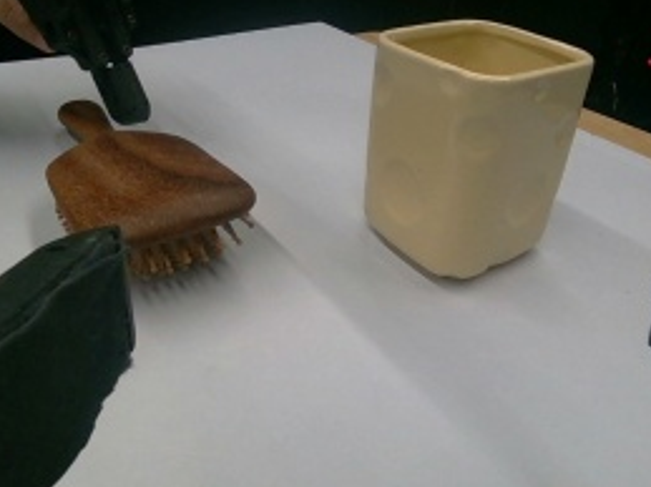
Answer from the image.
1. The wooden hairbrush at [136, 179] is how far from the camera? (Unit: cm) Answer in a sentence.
From the viewpoint of this photo, the wooden hairbrush at [136, 179] is 25.6 centimeters away.
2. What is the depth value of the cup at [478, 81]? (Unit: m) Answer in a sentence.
In camera coordinates, the cup at [478, 81] has a depth of 0.215 meters.
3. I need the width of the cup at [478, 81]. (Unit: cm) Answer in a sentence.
The estimated width of the cup at [478, 81] is 9.8 centimeters.
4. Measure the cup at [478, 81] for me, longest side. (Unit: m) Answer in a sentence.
A ruler laid along the cup at [478, 81] would read about 0.138 meters.
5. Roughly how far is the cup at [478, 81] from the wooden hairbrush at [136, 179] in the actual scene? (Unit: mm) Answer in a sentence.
In the real scene, the cup at [478, 81] and the wooden hairbrush at [136, 179] are separated by 160 millimeters, point to point.
